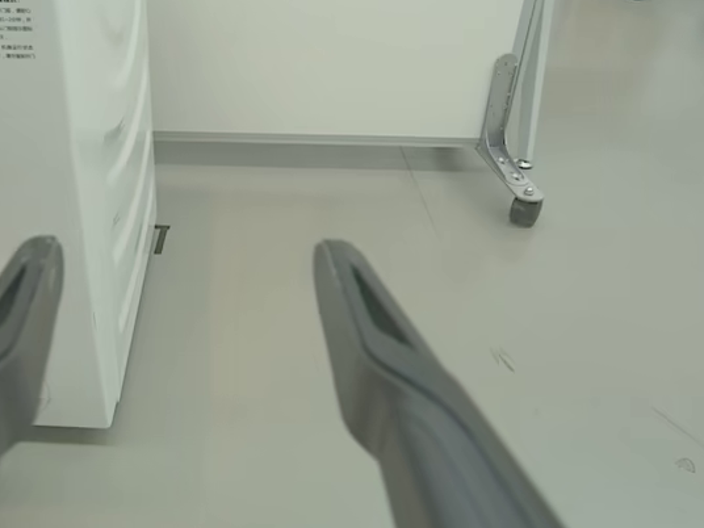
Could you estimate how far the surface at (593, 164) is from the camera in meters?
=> Roughly 1.41m
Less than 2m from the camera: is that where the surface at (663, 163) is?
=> Yes
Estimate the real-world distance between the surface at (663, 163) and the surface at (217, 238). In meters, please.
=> Roughly 0.91m
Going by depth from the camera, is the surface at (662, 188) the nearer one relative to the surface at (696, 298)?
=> No
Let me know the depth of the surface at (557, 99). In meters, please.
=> Roughly 1.71m
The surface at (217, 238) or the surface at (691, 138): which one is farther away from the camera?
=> The surface at (691, 138)
